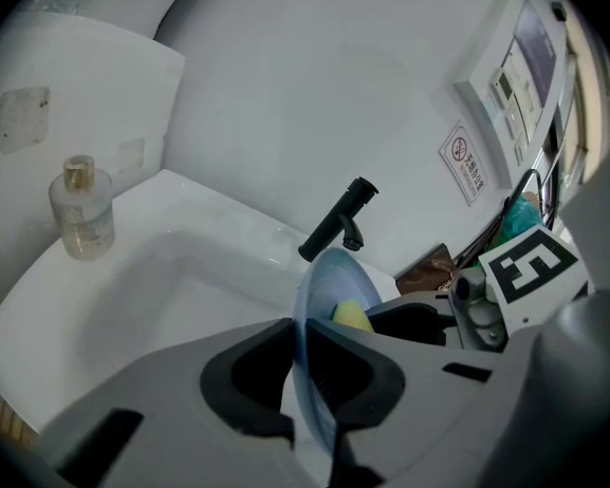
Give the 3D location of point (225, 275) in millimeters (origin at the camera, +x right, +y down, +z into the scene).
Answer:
(-142, 57, 265)

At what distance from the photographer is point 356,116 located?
0.261m

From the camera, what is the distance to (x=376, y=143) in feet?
0.962

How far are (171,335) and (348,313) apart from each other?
0.851ft

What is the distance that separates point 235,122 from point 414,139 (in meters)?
0.389

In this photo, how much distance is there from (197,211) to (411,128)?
47.2cm

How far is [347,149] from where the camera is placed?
29.9 cm

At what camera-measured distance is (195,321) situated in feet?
0.710

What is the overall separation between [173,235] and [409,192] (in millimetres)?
506

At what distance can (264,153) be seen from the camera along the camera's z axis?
0.292 meters

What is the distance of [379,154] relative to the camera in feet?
1.010

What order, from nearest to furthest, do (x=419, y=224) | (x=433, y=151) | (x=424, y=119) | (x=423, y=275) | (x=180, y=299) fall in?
(x=180, y=299)
(x=424, y=119)
(x=433, y=151)
(x=419, y=224)
(x=423, y=275)

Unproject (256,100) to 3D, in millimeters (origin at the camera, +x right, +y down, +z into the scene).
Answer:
(-88, -271, 231)

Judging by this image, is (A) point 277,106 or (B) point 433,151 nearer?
(A) point 277,106

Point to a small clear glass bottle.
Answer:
(82, 210)

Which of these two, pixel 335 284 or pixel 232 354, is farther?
pixel 335 284

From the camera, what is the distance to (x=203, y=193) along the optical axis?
0.270 metres

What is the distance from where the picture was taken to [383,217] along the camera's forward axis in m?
0.394
